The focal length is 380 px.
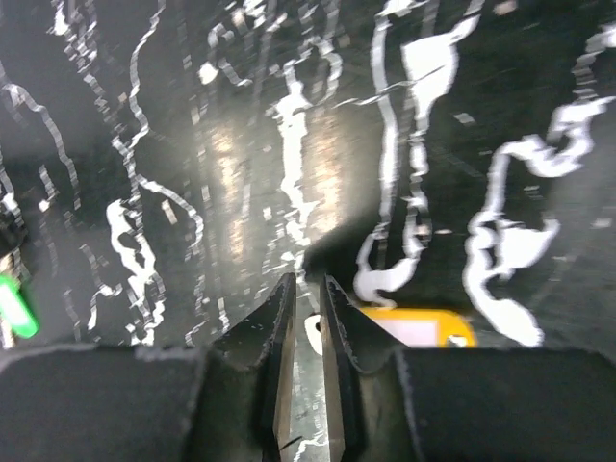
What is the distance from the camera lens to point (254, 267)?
6.45 inches

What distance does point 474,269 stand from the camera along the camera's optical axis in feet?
0.416

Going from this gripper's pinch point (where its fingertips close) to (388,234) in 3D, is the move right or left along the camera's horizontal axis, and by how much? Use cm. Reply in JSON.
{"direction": "right", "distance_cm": 2.9}

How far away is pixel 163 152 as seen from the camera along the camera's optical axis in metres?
0.162

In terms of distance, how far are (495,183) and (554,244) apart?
0.086 feet

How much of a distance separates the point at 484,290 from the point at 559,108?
0.197 ft

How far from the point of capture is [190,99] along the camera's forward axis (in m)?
0.147

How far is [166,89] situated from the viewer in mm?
150

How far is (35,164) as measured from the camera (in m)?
0.198

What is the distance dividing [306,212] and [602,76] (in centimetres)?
9.6

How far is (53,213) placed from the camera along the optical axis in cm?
20.7

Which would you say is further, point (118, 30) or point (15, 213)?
point (15, 213)

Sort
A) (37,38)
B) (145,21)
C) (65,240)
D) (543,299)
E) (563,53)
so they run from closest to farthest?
1. (563,53)
2. (543,299)
3. (145,21)
4. (37,38)
5. (65,240)

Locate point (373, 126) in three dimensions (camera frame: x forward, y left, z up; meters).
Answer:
(0.123, -0.020, 0.036)

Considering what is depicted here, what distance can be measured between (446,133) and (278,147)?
5.9 cm

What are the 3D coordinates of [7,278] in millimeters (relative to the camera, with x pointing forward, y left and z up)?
(248, 202, -29)

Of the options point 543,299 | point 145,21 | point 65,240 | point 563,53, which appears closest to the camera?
point 563,53

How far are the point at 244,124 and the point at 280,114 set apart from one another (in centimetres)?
1.6

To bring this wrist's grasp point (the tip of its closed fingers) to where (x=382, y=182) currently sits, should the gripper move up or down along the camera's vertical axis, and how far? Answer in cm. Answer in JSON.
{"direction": "up", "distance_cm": 3.7}

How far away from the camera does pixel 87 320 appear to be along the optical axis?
0.761 ft

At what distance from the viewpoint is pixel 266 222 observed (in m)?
0.153

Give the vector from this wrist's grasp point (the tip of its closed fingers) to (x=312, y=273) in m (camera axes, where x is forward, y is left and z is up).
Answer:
(0.004, -0.002, 0.004)

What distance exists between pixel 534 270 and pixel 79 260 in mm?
224

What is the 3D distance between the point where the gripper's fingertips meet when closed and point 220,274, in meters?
0.047

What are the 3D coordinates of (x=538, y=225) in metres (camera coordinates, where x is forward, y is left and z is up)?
(0.114, -0.069, 0.003)

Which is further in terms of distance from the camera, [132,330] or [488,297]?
[132,330]

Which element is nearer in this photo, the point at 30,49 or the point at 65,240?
the point at 30,49
